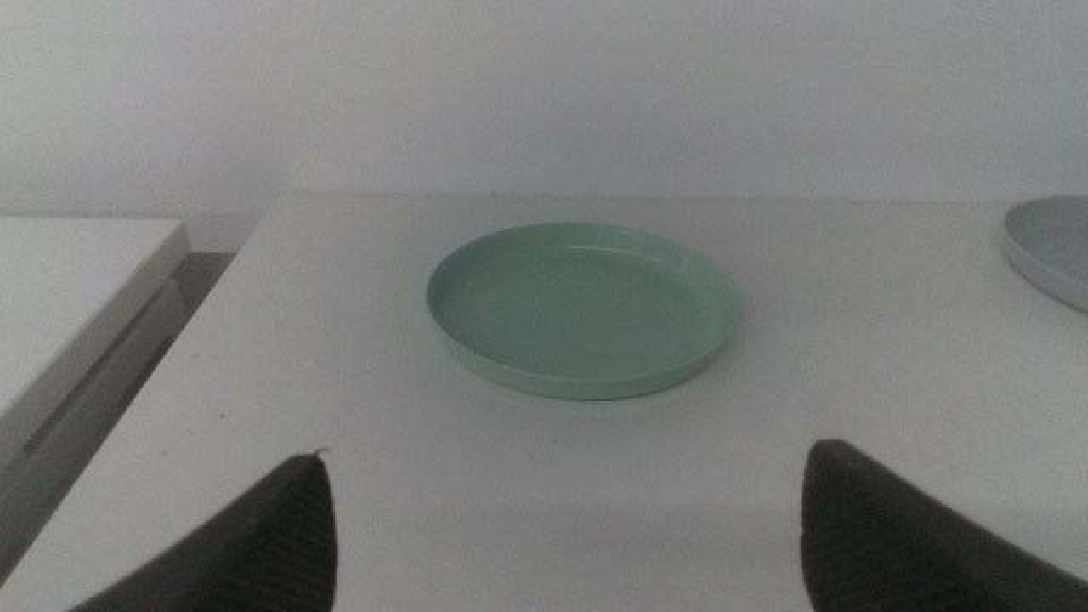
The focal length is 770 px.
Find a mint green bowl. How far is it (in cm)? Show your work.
Pixel: (587, 311)
Endpoints: (430, 311), (738, 311)
Size in the image = 738 − 430 = 308 px
Real size ≈ 18.4 cm
Distance = focal length × real size / size in the image = 770 × 18.4 / 308 = 46.0 cm
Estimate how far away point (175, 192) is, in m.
0.63
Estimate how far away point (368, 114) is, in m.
0.60
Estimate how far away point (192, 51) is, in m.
0.57
